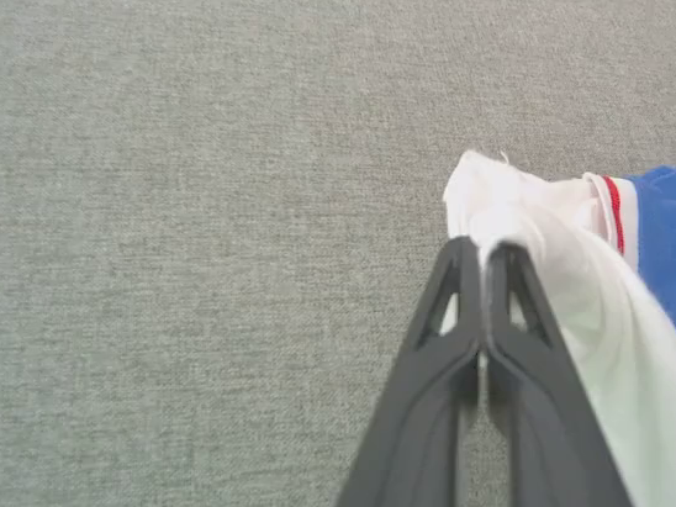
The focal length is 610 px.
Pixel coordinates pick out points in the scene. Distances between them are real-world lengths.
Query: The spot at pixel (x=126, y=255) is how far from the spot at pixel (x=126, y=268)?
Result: approximately 0.004 metres
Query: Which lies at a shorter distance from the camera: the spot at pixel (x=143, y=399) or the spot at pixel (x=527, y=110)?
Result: the spot at pixel (x=143, y=399)
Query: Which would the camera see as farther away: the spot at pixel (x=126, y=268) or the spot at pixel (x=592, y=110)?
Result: the spot at pixel (x=592, y=110)
